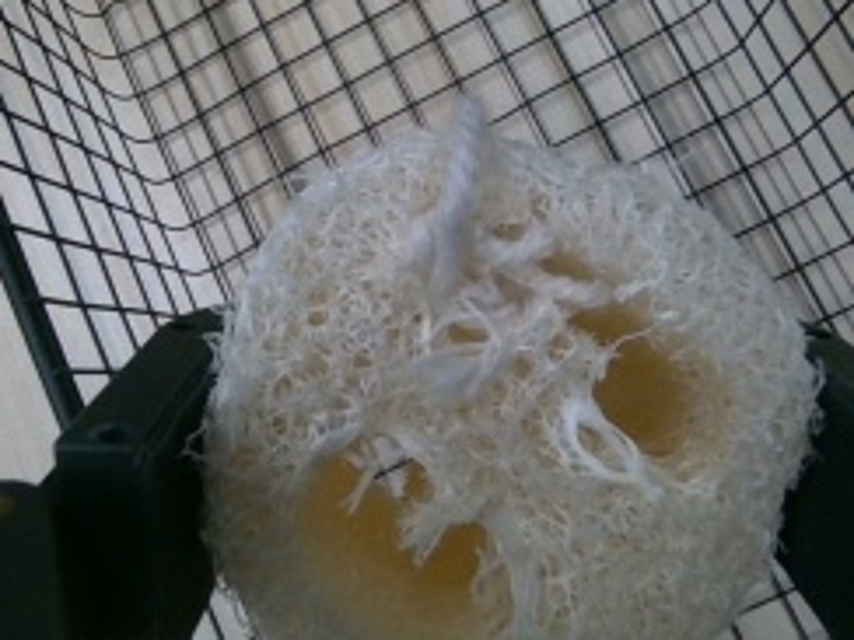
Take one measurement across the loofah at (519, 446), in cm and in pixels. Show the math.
Real span ≈ 5.1 cm
Edges: (220, 341), (774, 537)
Apparent span = √((774 - 220)² + (537 - 341)²) = 588 px
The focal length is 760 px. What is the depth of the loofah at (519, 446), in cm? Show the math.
Depth = focal length × real span / apparent span = 760 × 5.1 / 588 = 6.6 cm
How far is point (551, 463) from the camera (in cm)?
6.2
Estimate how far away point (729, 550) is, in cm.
6.4
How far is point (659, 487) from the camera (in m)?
0.06
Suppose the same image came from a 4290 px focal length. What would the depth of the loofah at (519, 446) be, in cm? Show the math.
Depth = focal length × real span / apparent span = 4290 × 5.1 / 588 = 37.2 cm
